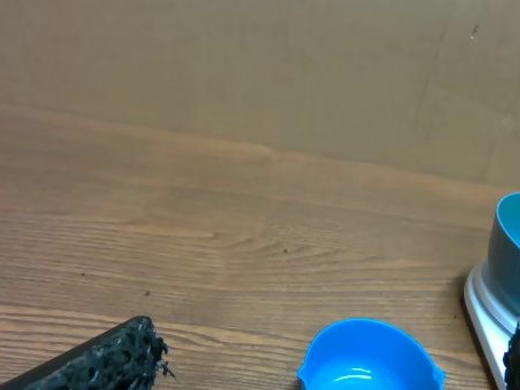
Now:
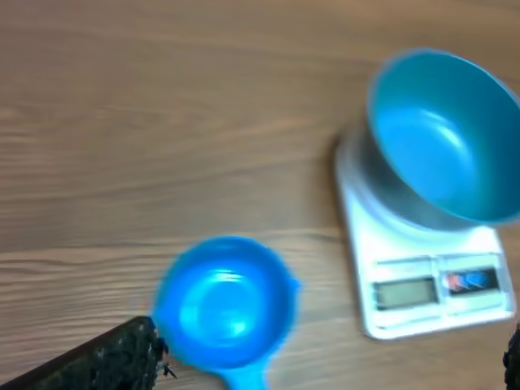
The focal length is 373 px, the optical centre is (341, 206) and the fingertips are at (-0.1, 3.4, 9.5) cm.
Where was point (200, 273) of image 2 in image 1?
[334, 364]
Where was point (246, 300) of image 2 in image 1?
out of view
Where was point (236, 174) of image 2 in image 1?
[371, 295]
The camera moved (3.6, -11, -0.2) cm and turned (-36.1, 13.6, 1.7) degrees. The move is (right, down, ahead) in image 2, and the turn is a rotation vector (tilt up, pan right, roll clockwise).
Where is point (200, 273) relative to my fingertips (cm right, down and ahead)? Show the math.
Match in image 1: (334, 364)
Lens distortion: small
Without the rotation = (334, 364) rotated by (36.1, -13.6, -1.7) degrees = (244, 120)
Parallax in y = 120 - 273 = -153 px
Pixels from centre = 120 - 206 = -86 px
Depth = (focal length * move down - pixels from centre * move ahead) / parallax = (373 * (-11) - (-86) * (-0.2)) / (-153) = (-4103 - 17.2) / (-153) = -4120.2 / (-153) = 26.9 cm
Right of the camera = (x - centre x) * depth / focal length = (200 - 341) * 26.9 / 373 = -10.2 cm
Down from the camera = (y - centre y) * depth / focal length = (273 - 206) * 26.9 / 373 = 4.8 cm
Offset = (right, down, depth) - fingertips = (-10.2, 4.8, 26.9) - (-0.1, 3.4, 9.5) = (-10.1, 1.4, 17.4) cm
Would closing now pinch that exact spot? no
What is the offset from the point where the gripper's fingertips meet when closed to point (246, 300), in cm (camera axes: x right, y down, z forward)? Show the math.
Match in image 1: out of view, so can't triangulate
Estimated depth ~ 28.2 cm
Right of the camera = (x - centre x) * depth / focal length = (246 - 341) * 28.2 / 373 = -7.2 cm
Down from the camera = (y - centre y) * depth / focal length = (300 - 206) * 28.2 / 373 = 7.1 cm
Offset = (right, down, depth) - fingertips = (-7.2, 7.1, 28.2) - (-0.1, 3.4, 9.5) = (-7.1, 3.7, 18.7) cm
Would closing now pinch that exact spot? no
